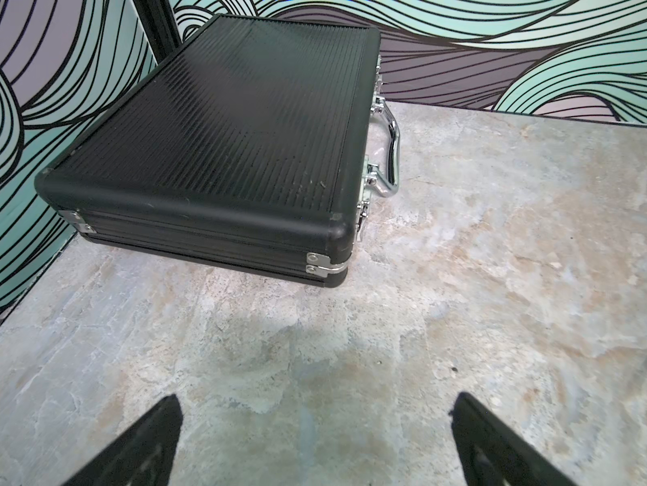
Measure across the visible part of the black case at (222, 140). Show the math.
Physical size ≈ 21.3 cm
Edges: (94, 125), (364, 158)
Size in pixels = √((364 - 94)² + (158 - 125)²) = 272 px
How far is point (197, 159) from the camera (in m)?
0.198
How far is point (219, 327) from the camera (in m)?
0.191
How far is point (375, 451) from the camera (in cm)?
15.1
